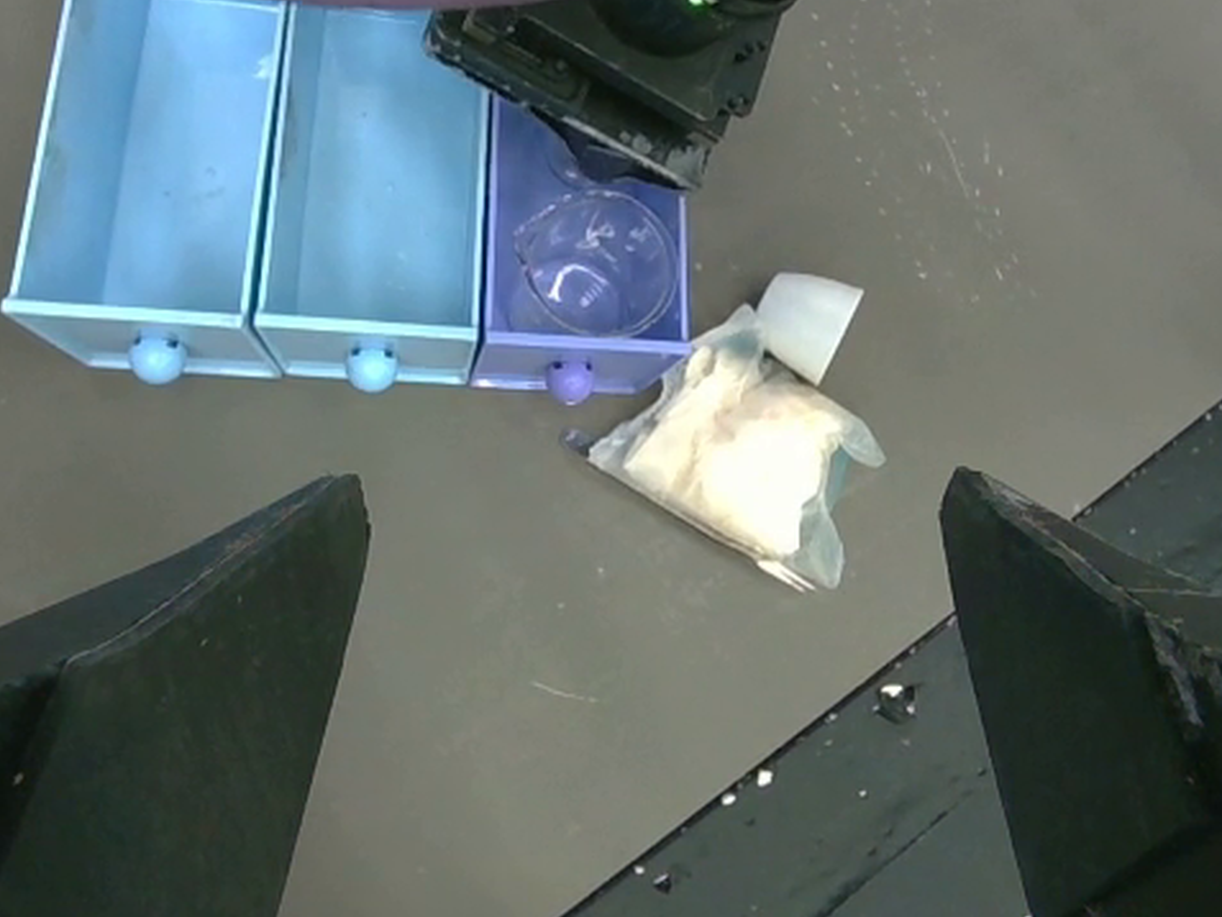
**Question:** Would panning the wrist camera slightly left bring the blue tray near x=154, y=139 nearer the image centre?
**Answer:** yes

**Question:** Dragging the blue tray near x=154, y=139 to the right in the image: toward the centre or away from the centre?
**Answer:** toward the centre

